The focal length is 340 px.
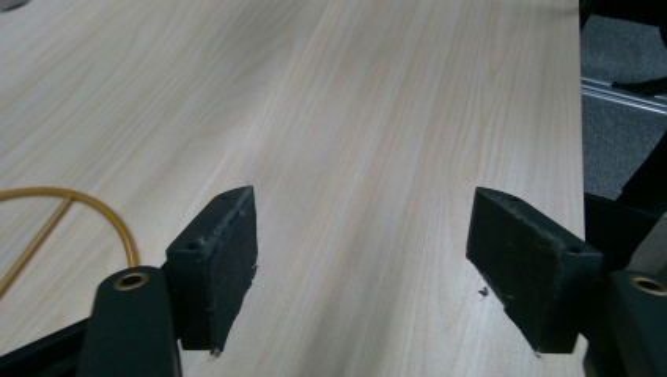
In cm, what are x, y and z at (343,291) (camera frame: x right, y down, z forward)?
(0.5, 5.6, 18.6)

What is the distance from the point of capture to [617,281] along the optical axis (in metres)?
0.065

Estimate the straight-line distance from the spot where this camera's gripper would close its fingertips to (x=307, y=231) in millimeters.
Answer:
95

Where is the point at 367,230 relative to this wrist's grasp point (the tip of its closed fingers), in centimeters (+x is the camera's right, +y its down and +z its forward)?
(1.0, 1.7, 9.1)

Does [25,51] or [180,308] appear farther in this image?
[25,51]

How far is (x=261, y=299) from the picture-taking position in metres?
0.183

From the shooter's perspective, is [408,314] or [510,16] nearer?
[408,314]

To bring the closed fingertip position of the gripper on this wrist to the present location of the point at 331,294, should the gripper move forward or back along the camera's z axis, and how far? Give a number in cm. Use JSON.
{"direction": "forward", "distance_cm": 7.1}

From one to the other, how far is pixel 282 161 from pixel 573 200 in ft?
0.623

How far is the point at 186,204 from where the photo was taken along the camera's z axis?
212mm

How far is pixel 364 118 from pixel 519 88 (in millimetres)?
129

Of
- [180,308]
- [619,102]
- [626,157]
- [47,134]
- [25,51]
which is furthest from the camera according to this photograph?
[619,102]

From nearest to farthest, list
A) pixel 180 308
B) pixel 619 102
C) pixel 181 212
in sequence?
pixel 180 308 → pixel 181 212 → pixel 619 102

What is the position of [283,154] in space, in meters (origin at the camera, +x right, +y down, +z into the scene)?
(-0.034, -0.023, 0.233)

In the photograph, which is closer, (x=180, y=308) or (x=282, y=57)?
(x=180, y=308)

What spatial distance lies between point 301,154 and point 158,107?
0.118 m

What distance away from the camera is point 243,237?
9.2 centimetres

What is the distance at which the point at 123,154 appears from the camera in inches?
9.11

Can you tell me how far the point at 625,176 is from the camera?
105.6 cm

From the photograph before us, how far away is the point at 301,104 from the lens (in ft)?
0.842

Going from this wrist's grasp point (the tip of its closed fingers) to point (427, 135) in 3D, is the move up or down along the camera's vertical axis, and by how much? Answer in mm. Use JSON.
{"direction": "up", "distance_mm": 45}

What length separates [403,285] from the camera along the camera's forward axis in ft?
0.616

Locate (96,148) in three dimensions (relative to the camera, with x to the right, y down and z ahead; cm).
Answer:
(-16.4, -2.8, 23.4)

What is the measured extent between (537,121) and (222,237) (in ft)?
0.830

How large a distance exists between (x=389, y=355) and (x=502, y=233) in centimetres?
10.9

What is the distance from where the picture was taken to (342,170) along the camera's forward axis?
8.91 inches

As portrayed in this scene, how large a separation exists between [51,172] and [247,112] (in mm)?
135
